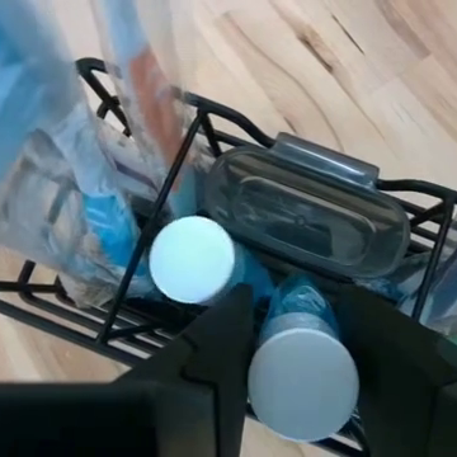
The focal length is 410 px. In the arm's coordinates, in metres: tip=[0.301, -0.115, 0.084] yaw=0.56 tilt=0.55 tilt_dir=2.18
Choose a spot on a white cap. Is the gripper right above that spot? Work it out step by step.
White cap: at (194, 246)
Where the gripper would land: (285, 303)
Gap right in the image ≈ -0.026 m
Gap up in the image ≈ 0.011 m
Image right, in the arm's axes = (cos(yaw), sin(yaw)) = (cos(0.56), sin(0.56)) = (0.847, 0.531)
Image up, in the arm's axes = (-sin(yaw), cos(yaw)) = (-0.531, 0.847)
Move = gap right · image right + gap up · image up = -0.026 · (0.847, 0.531) + 0.011 · (-0.531, 0.847) = (-0.028, -0.004) m
New position = tip + move = (0.301, -0.115) + (-0.028, -0.004) = (0.273, -0.119) m
Length of the move = √((-0.028)² + (-0.004)²) = 0.028 m
Lined up (within 0.02 m)? 0.028 ≥ 0.02, so no
